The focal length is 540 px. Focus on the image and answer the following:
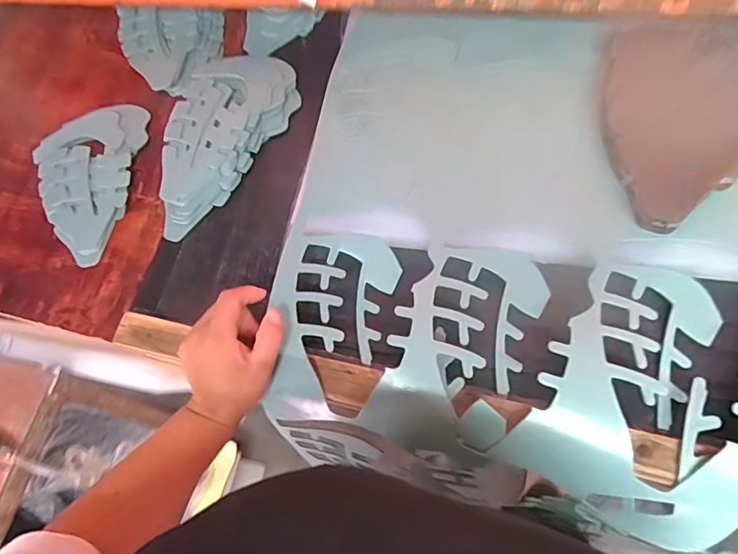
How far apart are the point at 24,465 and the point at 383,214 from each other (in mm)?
654

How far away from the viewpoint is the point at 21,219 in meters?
0.604

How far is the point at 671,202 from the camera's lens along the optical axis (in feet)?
1.417

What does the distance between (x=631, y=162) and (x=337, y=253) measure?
0.831 ft

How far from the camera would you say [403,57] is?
1.807 feet

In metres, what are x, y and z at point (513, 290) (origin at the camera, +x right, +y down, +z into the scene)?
(0.121, 0.012, 0.462)

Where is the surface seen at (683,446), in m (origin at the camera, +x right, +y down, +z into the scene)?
(0.215, 0.117, 0.377)

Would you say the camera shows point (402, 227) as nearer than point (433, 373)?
No

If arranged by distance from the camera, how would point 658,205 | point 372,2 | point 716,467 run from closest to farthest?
point 716,467 < point 658,205 < point 372,2

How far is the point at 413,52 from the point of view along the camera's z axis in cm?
55.0

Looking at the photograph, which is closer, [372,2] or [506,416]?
[506,416]

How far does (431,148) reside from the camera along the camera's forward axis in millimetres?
504

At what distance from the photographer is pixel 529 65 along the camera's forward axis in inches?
20.36

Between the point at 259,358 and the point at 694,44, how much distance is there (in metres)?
0.444

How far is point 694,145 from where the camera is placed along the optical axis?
17.25 inches

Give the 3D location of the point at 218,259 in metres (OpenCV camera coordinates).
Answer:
(-0.152, -0.017, 0.532)

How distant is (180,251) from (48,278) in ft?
0.529

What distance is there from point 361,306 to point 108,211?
12.48 inches

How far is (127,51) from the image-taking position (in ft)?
2.162

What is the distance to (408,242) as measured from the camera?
0.484m

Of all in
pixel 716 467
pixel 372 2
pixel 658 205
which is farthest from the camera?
pixel 372 2

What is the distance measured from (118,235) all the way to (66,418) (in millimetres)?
918

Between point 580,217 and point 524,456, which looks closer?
point 524,456
